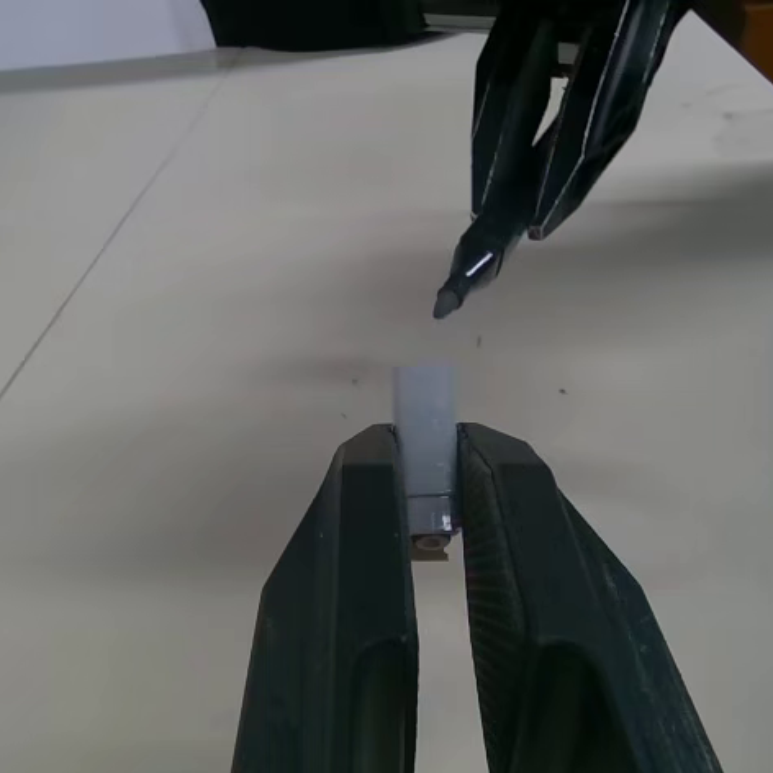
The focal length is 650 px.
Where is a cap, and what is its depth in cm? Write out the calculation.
Location: (424, 429)
Edges: (422, 365), (430, 534)
Size in pixels = sqrt((430 - 422)^2 + (534 - 365)^2) = 169 px
Actual size ≈ 2.5 cm
Depth = focal length * actual size / size in pixels = 650 * 2.5 / 169 = 9.6 cm
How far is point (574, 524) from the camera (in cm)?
7.1
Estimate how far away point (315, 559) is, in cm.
6.9
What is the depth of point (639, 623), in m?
0.063
